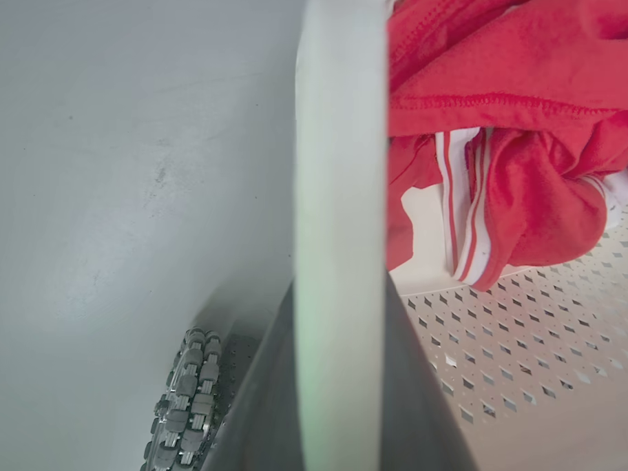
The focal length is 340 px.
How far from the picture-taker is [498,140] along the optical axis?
0.181 meters

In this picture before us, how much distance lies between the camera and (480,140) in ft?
0.626

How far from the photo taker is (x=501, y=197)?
195 millimetres

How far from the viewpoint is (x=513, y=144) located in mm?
183

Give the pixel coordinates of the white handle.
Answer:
(338, 124)

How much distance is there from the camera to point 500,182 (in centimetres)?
19.3

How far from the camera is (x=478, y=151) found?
19.3 cm
